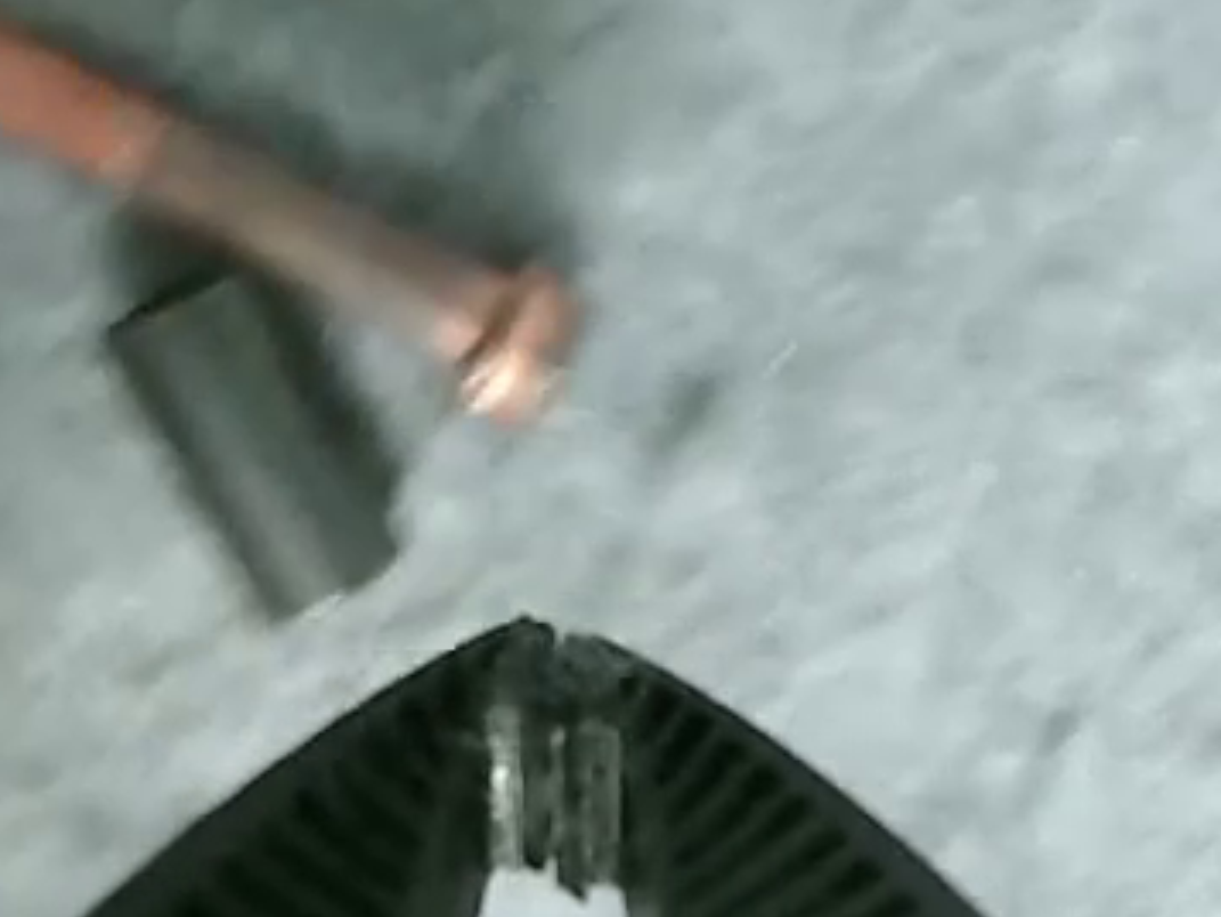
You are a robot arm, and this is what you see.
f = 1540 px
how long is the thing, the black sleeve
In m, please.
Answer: 0.035
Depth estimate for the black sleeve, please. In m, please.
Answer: 0.151
